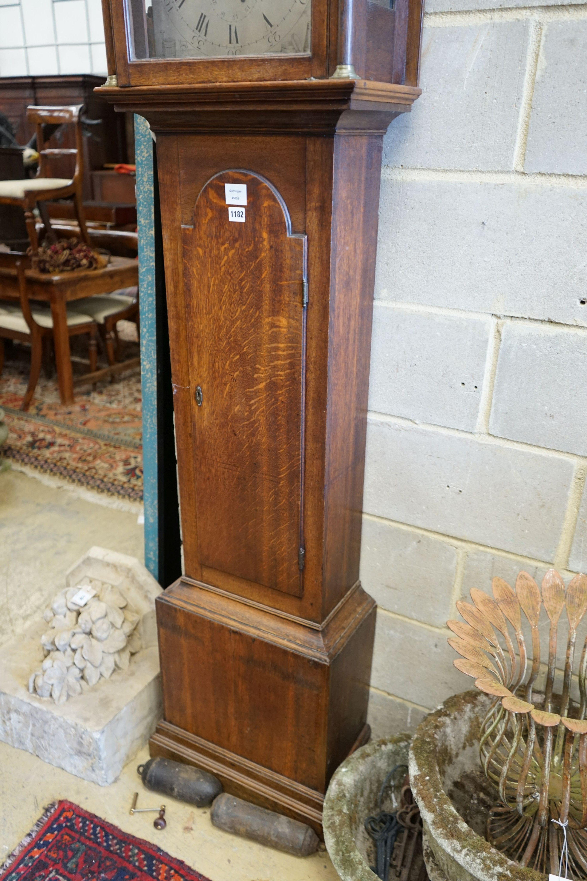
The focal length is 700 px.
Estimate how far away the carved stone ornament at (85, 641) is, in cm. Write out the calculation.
Edges: (81, 582), (81, 693)
True span ≈ 28.5 cm
Span in the image = 693 - 582 = 111 px
Distance from the camera = focal length * true span / span in the image = 700 * 28.5 / 111 = 179.7 cm
